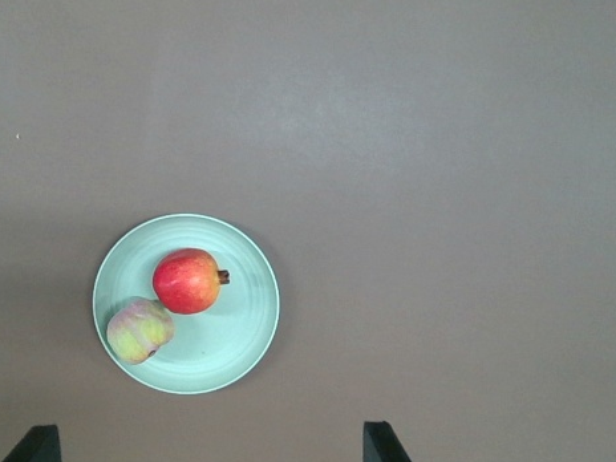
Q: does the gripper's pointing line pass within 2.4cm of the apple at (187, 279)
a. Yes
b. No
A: b
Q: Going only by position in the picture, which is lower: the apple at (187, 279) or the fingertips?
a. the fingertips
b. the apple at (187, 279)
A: a
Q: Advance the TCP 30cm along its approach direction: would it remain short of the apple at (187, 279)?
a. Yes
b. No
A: a
